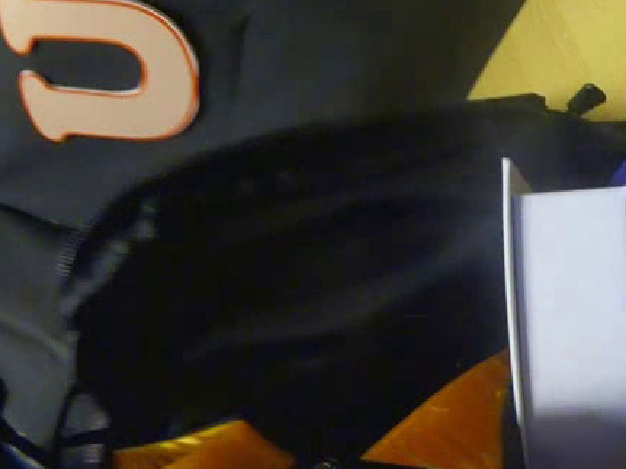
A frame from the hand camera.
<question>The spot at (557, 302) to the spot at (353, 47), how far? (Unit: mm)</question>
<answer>About 485 millimeters.</answer>
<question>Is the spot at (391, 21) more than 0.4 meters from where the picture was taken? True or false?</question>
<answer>True.</answer>
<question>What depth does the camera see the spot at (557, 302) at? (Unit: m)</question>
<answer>About 0.103 meters.</answer>
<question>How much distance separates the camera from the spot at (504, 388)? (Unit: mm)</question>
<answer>About 118 millimeters.</answer>
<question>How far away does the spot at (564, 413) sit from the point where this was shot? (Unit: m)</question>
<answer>About 0.101 meters.</answer>
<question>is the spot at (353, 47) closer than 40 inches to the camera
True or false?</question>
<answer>True.</answer>
